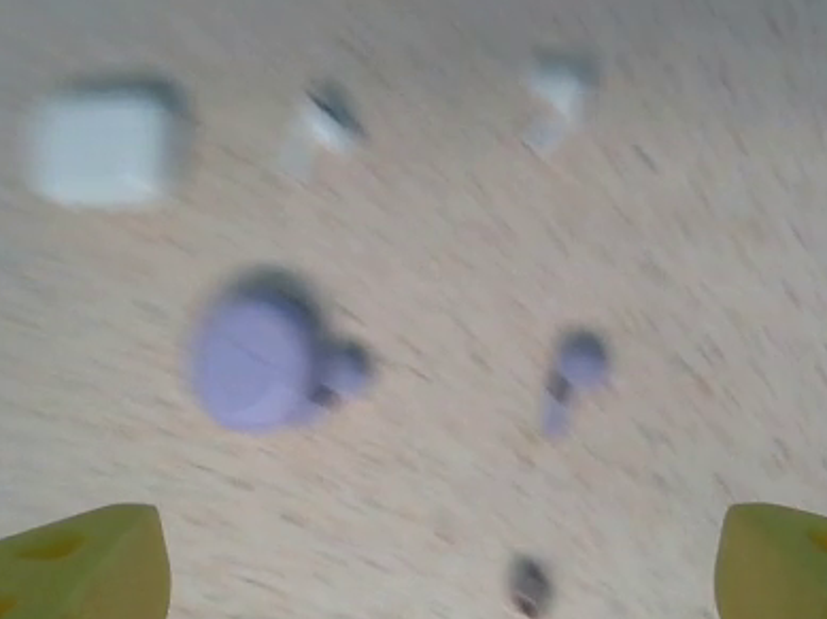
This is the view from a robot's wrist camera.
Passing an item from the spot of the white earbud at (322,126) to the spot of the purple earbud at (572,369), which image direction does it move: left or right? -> Right.
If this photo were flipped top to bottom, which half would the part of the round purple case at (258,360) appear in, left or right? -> Left.
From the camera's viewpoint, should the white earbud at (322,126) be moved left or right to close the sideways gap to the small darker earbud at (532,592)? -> Right.
